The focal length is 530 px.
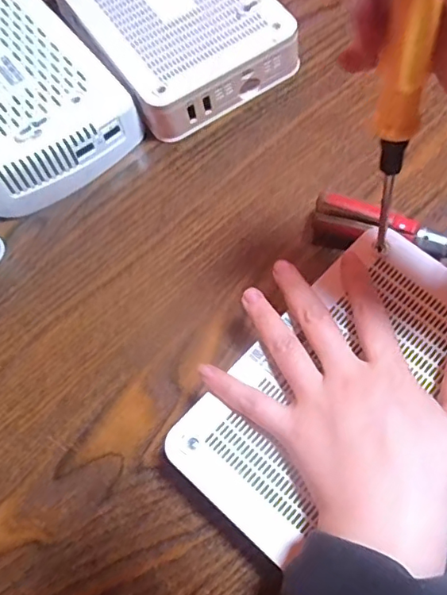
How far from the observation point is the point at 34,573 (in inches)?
10.77

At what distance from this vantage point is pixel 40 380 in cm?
32.7

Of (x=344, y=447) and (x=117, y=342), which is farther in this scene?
(x=117, y=342)

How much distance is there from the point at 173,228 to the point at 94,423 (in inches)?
5.33

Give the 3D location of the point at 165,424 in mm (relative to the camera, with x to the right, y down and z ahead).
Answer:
(-33, 75, 302)

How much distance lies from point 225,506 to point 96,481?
85 mm

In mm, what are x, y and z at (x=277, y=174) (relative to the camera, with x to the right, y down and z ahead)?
(38, -79, 372)

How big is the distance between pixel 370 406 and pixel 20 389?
0.687ft

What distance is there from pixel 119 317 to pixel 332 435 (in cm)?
16.4

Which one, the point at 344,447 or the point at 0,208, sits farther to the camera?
the point at 0,208

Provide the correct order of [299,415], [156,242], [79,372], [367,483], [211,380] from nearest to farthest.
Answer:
[367,483] → [299,415] → [211,380] → [79,372] → [156,242]

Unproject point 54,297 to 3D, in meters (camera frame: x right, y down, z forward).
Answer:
(-0.106, 0.003, 0.352)

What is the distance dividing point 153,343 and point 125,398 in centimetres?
3.8

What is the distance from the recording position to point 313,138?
1.252 ft

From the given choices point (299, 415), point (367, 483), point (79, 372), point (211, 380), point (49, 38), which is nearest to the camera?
point (367, 483)

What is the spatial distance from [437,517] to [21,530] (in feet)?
0.72

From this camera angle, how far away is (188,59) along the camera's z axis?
387 millimetres

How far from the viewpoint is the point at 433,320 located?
0.28 meters

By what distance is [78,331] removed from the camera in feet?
1.11

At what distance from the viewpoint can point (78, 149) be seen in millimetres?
373

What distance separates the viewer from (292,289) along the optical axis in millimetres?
284

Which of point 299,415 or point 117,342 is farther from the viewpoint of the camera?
point 117,342

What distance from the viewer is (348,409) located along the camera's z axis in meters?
0.23
